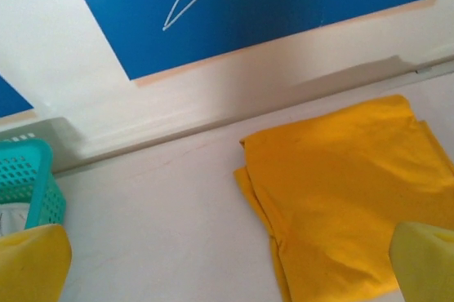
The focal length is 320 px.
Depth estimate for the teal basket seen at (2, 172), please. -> I'd say 41.6 cm.
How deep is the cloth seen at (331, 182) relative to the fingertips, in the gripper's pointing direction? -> Roughly 25.8 cm ahead of the tips.
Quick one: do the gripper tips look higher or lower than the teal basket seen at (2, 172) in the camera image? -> The gripper tips are lower in the camera image.
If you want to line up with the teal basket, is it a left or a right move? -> The teal basket? left.
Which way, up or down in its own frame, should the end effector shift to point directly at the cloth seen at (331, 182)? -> It's down.
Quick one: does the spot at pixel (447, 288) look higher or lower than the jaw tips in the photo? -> In the photo, the spot at pixel (447, 288) appears lower than the jaw tips.
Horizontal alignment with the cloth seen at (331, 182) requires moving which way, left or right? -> I'd say right.
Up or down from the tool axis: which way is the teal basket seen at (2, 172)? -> The gripper should go down.
